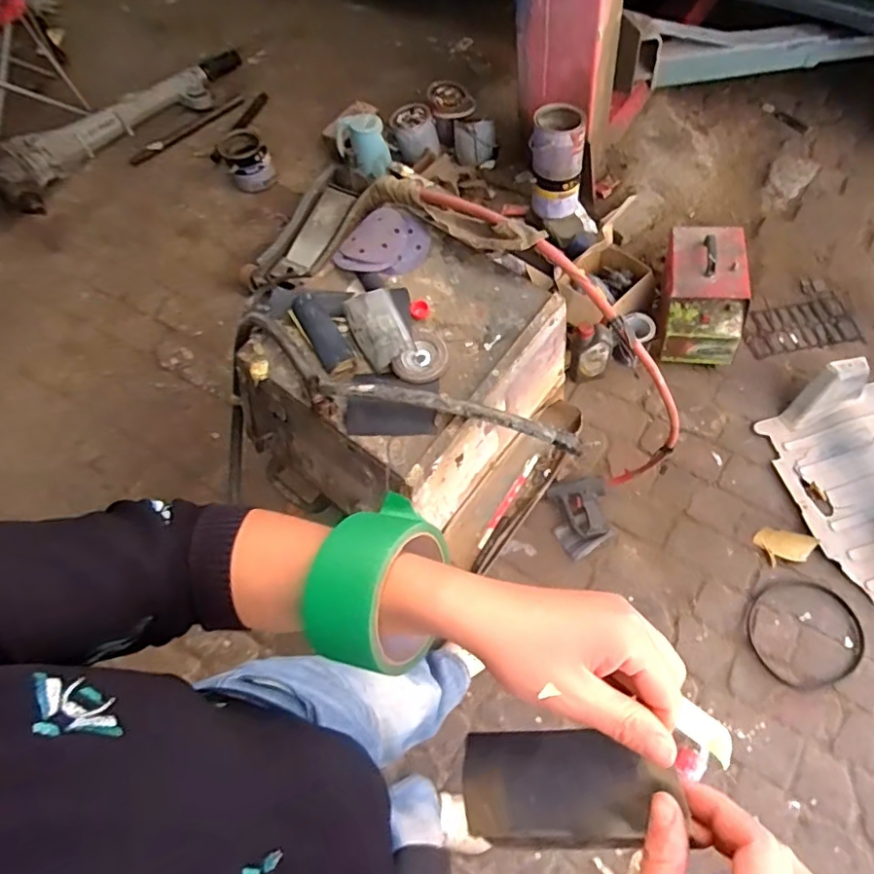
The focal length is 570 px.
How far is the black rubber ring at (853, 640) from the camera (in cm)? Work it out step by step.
Opposite edges: (745, 635), (865, 635)
Real span ≈ 29.2 cm
Span in the image = 865 − 745 = 120 px
Distance from the camera = focal length × real span ÷ span in the image = 570 × 29.2 ÷ 120 = 138.7 cm
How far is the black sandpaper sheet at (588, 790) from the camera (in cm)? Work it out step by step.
Opposite edges: (462, 794), (682, 790)
Real span ≈ 12.2 cm
Span in the image = √((682 − 462)² + (794 − 790)²) = 220 px
Distance from the camera = focal length × real span ÷ span in the image = 570 × 12.2 ÷ 220 = 31.6 cm
